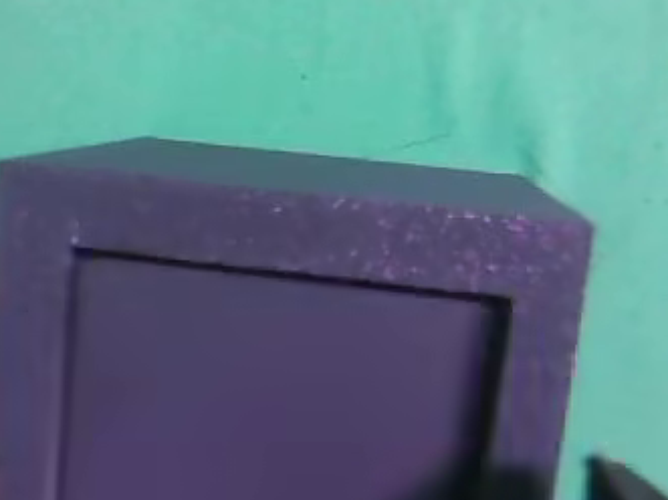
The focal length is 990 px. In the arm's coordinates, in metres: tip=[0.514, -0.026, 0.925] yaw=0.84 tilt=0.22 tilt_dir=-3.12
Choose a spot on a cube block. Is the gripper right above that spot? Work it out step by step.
Cube block: pixel (269, 450)
Where the gripper would land: (301, 380)
Error right in the picture: about -0.005 m
Error up in the picture: about -0.011 m
Picture right, in the arm's axes = (cos(yaw), sin(yaw)) = (cos(0.84), sin(0.84)) = (0.667, 0.745)
Picture up, in the arm's axes = (-sin(yaw), cos(yaw)) = (-0.745, 0.667)
Move = error right * picture right + error up * picture up = -0.005 * (0.667, 0.745) + (-0.011) * (-0.745, 0.667) = (0.005, -0.011) m
Goal = tip + move = (0.514, -0.026) + (0.005, -0.011) = (0.519, -0.037) m
Distance to move = sqrt(0.005^2 + (-0.011)^2) = 0.012 m
Lined up (within 0.02 m)? 0.012 < 0.02, so yes
